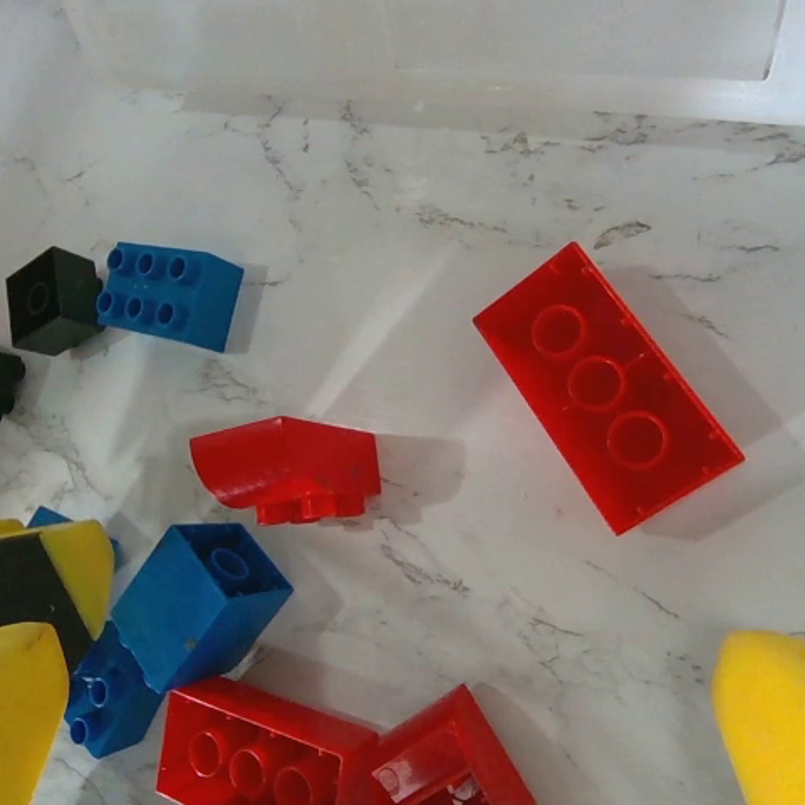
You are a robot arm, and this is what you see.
Q1. Taking the gripper as zero, is the blue brick seen at (x=175, y=294)'s sideways error toward the camera's right or left?
A1. Left.

Q2. Suppose the lens faces south horizontally: is the blue brick seen at (x=175, y=294) more to the west or east of the image centre?
A2. East.

Q3. Because of the marble seen at (x=763, y=247), which side of the frame is the risky lane, left or right?
A3. Right.

